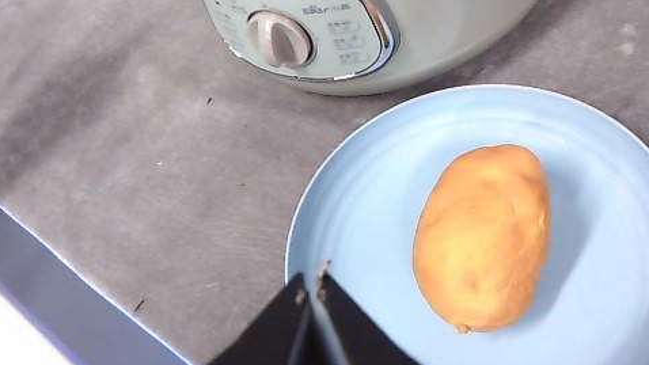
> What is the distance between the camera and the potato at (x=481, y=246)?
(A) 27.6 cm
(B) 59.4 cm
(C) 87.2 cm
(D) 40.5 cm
(A)
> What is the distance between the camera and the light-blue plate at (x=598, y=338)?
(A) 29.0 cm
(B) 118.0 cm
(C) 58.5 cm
(A)
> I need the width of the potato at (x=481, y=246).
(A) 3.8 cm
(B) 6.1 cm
(B)
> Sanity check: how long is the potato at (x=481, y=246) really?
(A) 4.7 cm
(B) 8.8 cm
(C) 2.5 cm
(B)
